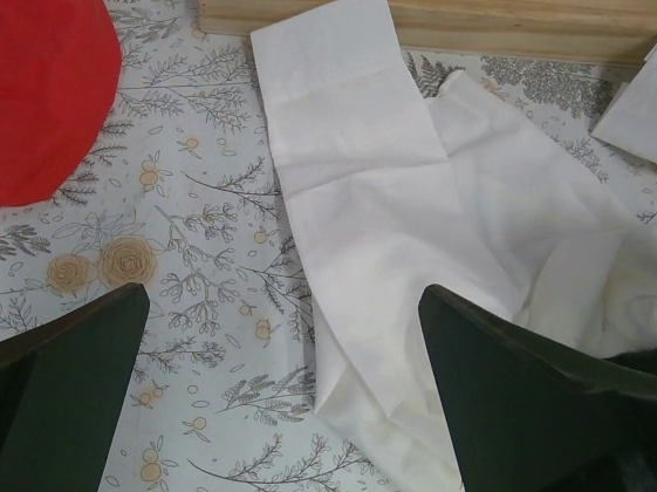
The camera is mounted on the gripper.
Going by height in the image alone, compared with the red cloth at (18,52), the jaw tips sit lower.
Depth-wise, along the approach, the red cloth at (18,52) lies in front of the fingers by 22.2 cm.
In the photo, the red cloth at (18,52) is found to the left of the gripper.
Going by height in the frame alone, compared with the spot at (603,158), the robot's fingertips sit lower.
